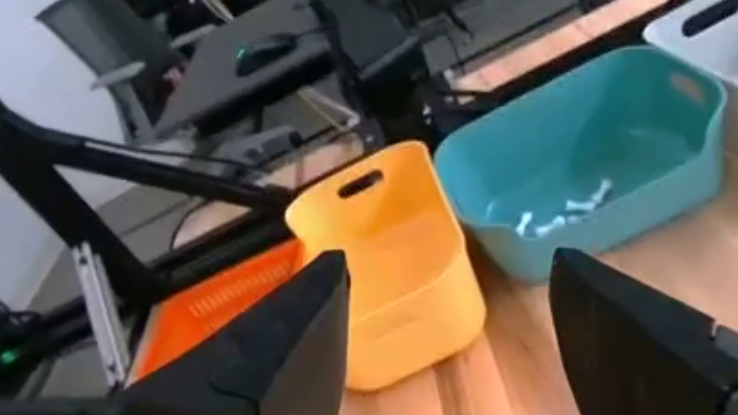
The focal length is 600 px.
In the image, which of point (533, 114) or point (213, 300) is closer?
point (533, 114)

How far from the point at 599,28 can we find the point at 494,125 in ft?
0.97

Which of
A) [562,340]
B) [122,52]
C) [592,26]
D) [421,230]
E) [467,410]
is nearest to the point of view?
[562,340]

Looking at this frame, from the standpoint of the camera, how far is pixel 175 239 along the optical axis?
82.5 centimetres

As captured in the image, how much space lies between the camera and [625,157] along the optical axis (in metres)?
0.50

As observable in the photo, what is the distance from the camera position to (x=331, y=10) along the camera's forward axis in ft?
1.89

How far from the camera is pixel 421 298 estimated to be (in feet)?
1.27

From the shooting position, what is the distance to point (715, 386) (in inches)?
2.34

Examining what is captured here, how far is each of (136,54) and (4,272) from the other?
1.23 m

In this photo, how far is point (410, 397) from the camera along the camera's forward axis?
0.42 m

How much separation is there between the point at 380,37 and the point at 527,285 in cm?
27.8

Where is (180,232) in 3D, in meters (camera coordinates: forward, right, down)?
(0.828, -0.255, 0.032)

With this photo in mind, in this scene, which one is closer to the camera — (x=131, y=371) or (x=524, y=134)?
(x=524, y=134)

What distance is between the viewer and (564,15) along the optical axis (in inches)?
106.06

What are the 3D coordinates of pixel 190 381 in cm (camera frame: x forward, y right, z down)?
(6.2, -1.8, 1.7)

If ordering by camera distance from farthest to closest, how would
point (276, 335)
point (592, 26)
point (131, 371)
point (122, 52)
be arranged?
point (122, 52) → point (592, 26) → point (131, 371) → point (276, 335)

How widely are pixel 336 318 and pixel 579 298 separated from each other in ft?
0.12

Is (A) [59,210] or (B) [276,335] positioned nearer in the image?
(B) [276,335]

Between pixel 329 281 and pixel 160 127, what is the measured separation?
1048mm

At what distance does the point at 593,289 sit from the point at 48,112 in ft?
11.95

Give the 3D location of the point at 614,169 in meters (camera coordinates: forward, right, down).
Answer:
(0.492, 0.208, -0.032)

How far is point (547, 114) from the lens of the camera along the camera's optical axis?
1.664ft

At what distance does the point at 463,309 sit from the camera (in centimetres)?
40.9
